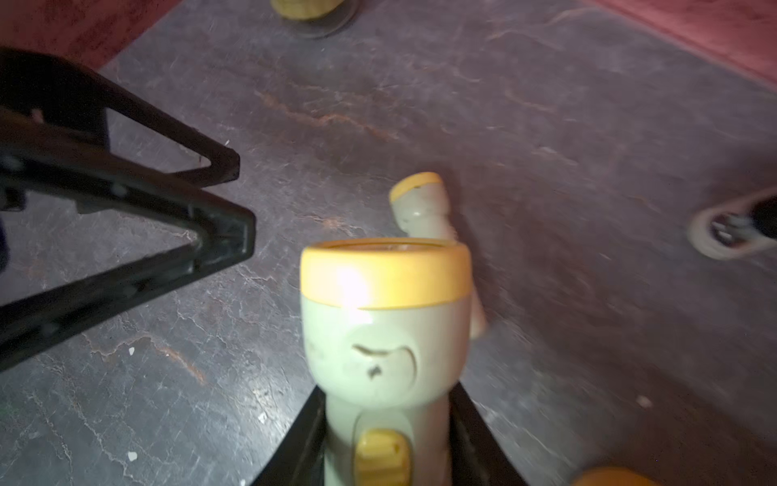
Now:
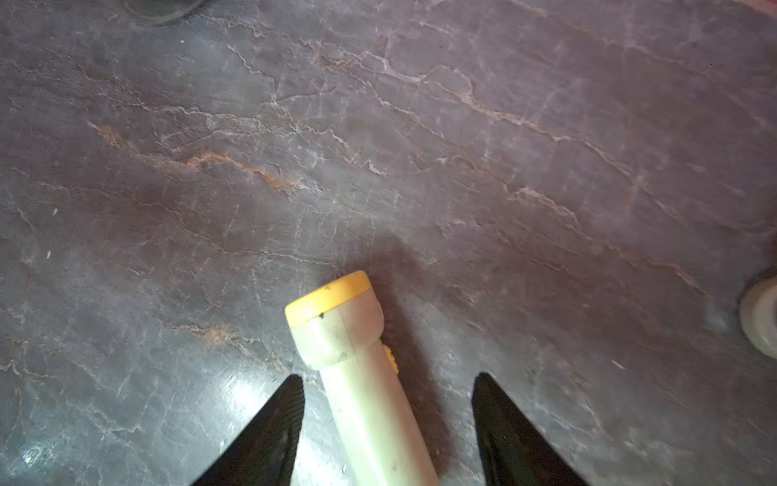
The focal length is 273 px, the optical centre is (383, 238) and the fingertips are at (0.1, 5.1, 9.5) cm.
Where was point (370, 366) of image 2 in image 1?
[442, 224]
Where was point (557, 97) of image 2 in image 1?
[568, 96]
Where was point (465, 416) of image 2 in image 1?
[499, 283]
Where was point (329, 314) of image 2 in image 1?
[421, 187]
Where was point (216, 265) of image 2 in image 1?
[334, 181]
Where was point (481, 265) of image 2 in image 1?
[514, 191]
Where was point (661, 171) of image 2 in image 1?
[636, 143]
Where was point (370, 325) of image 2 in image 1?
[444, 200]
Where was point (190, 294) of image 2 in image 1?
[315, 197]
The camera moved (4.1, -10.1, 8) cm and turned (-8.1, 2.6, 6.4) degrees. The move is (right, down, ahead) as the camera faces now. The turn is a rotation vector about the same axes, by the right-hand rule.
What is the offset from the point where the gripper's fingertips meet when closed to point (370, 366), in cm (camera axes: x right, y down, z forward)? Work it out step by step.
Match in image 1: (442, 224)
Lens distortion: small
Corrected for the turn = (442, 224) rotated by (8.1, -2.6, -6.4) degrees = (426, 179)
Parallax in y = 179 - 366 = -187 px
Pixels from centre = 179 - 238 = -59 px
Depth = (focal length × move down - pixels from centre × move ahead) / parallax = (273 × (-10.1) - (-59) × 8) / (-187) = (-2757.3 - (-472)) / (-187) = -2285.3 / (-187) = 12.2 cm
Right of the camera ≈ -0.6 cm
Down from the camera ≈ 5.3 cm
Offset = (right, down, depth) - fingertips = (-0.6, 5.3, 12.2) - (0.1, 5.1, 9.5) = (-0.7, 0.2, 2.7) cm
Between the fingers? no
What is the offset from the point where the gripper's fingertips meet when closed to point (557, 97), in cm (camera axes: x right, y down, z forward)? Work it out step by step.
Match in image 1: (568, 96)
Lens distortion: small, but non-square pixels can throw off triangulation
Estimated depth ≈ 16.9 cm
Right of the camera ≈ 10.8 cm
Down from the camera ≈ -8.1 cm
Offset = (right, down, depth) - fingertips = (10.8, -8.1, 16.9) - (0.1, 5.1, 9.5) = (10.7, -13.2, 7.4) cm
Between the fingers? no
